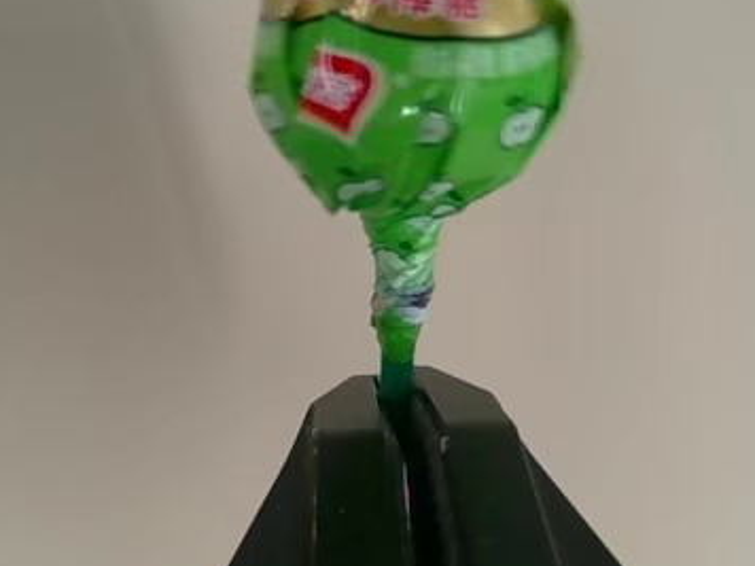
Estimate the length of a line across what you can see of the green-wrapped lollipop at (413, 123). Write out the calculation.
Actual size ≈ 2.9 cm
Endpoints: (257, 31), (509, 181)
Apparent size = √((509 - 257)² + (181 - 31)²) = 293 px
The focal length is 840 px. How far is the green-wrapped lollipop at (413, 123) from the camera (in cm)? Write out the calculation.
Depth = focal length · actual size / apparent size = 840 · 2.9 / 293 = 8.3 cm
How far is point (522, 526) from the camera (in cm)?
6.7
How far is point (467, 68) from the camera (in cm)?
7.7
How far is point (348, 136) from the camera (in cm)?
8.0
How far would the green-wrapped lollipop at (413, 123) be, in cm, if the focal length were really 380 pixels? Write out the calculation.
Depth = focal length · actual size / apparent size = 380 · 2.9 / 293 = 3.8 cm
